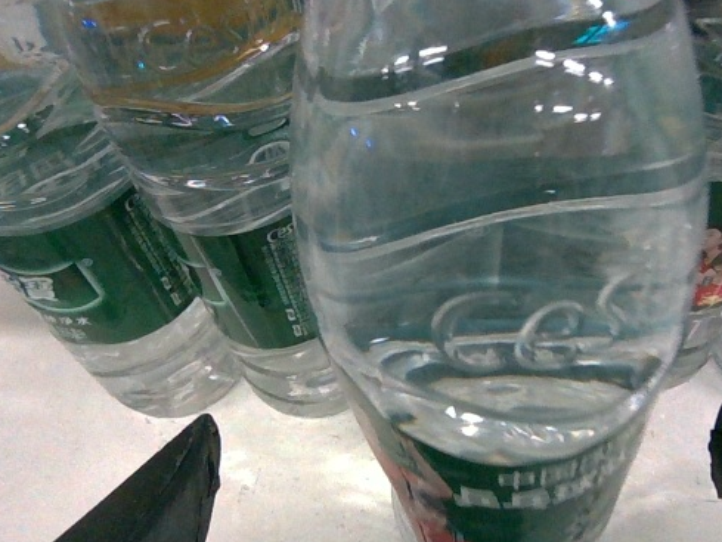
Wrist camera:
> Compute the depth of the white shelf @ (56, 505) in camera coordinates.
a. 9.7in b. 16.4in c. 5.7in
a
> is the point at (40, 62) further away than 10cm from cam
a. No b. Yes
b
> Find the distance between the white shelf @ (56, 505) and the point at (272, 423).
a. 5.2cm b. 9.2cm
b
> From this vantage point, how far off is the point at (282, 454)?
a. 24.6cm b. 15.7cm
a
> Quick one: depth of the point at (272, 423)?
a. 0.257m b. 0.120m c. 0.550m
a
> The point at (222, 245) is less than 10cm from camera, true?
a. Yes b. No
b
